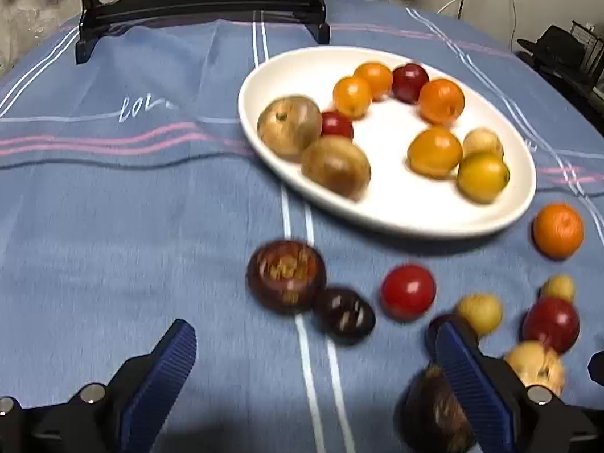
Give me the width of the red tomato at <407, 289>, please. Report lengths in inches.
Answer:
The red tomato at <407, 289>: about 1.2 inches.
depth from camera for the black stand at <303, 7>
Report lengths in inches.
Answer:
Close to 17.8 inches.
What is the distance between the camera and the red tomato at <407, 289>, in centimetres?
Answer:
The red tomato at <407, 289> sits about 17.4 centimetres away.
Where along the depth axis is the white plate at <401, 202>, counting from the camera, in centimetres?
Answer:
Depth: 24.1 centimetres.
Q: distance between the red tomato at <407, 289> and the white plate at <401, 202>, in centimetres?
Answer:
Around 8.4 centimetres.
